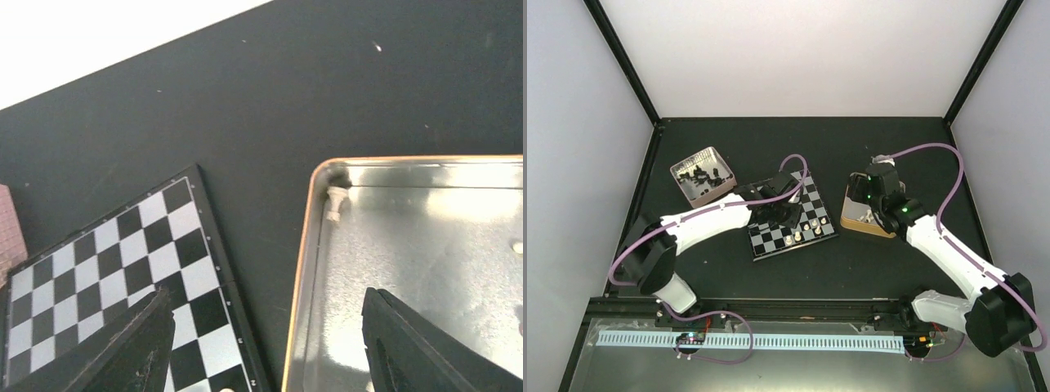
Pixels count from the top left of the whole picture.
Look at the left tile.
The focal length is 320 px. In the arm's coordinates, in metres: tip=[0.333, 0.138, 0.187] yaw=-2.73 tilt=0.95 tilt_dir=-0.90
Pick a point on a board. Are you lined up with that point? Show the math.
Board: at (123, 262)
Where the gripper would land if lowered vertically: (343, 334)
Error right in the image ~ -0.216 m
Error up in the image ~ 0.071 m
Image right, in the arm's axes = (cos(yaw), sin(yaw)) = (cos(-2.73), sin(-2.73)) = (-0.916, -0.400)
Image up, in the arm's axes = (-sin(yaw), cos(yaw)) = (0.400, -0.916)
Move = error right * image right + error up * image up = -0.216 * (-0.916, -0.400) + 0.071 * (0.400, -0.916) = (0.226, 0.021) m
New position = tip + move = (0.333, 0.138) + (0.226, 0.021) = (0.559, 0.159) m
Distance to move = sqrt(0.226**2 + 0.021**2) = 0.227 m
Lined up (within 0.02 m)? 0.227 >= 0.02, so no
